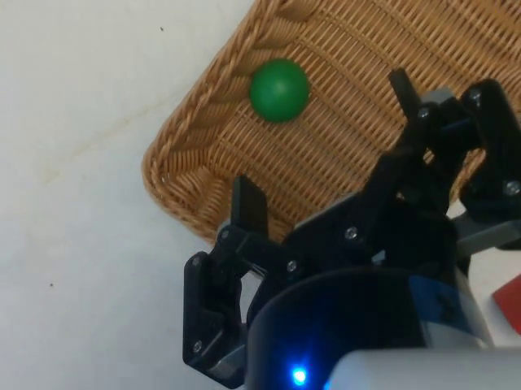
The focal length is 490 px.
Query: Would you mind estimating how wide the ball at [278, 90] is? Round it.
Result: 5 centimeters or so.
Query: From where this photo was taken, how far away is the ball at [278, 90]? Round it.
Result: Roughly 36 centimeters from the viewpoint.
